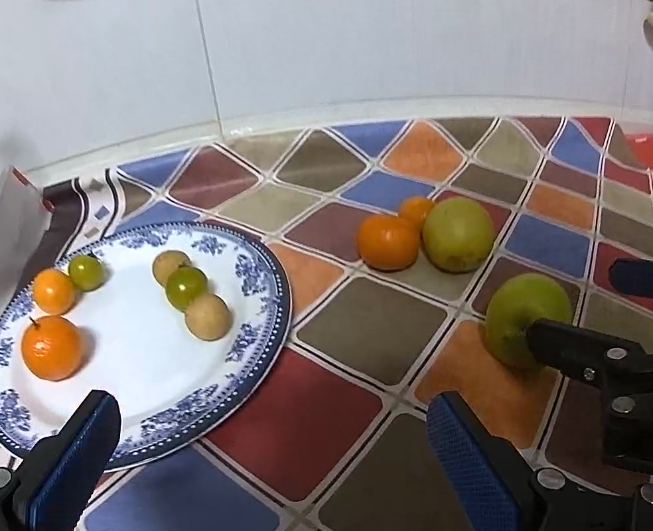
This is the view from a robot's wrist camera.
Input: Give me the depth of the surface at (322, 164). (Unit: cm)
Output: Maybe 39.7 cm.
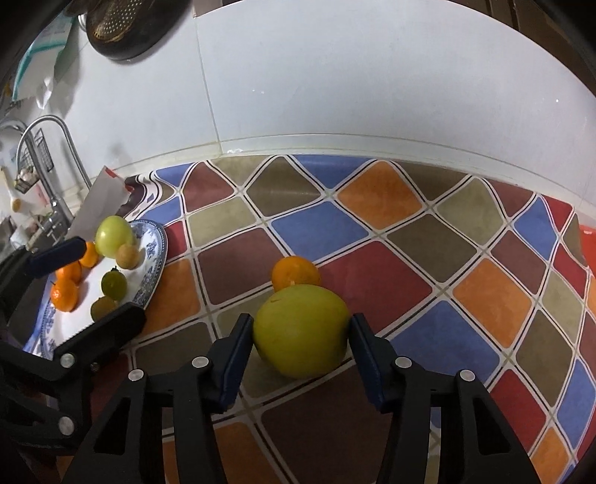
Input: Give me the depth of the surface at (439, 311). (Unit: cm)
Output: Maybe 13.6 cm.
